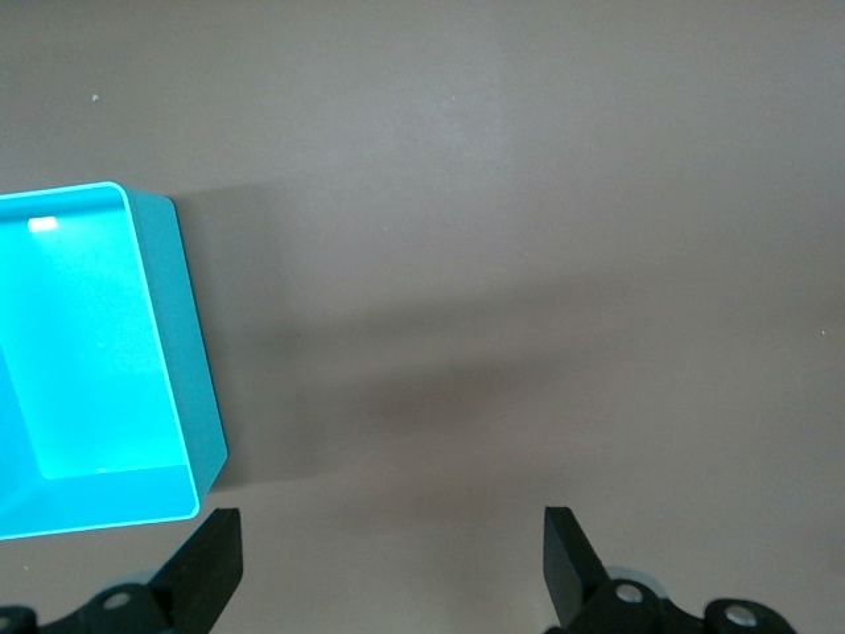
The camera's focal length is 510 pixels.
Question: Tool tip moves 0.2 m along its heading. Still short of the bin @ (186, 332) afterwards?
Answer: yes

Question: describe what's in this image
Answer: A bright blue, empty-looking open container sits at the left on a plain grey-brown surface, with two black gripper fingers at the bottom edge.

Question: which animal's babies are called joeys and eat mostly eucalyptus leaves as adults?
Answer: The koala

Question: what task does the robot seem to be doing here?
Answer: It's not clear, since the gripper is open and holding nothing visible near an open container.

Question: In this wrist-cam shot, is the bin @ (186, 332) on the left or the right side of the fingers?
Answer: left

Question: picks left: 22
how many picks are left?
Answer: There are 22 picks left.

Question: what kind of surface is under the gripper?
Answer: A plain, smooth grey-brown surface with a few tiny specks on it.

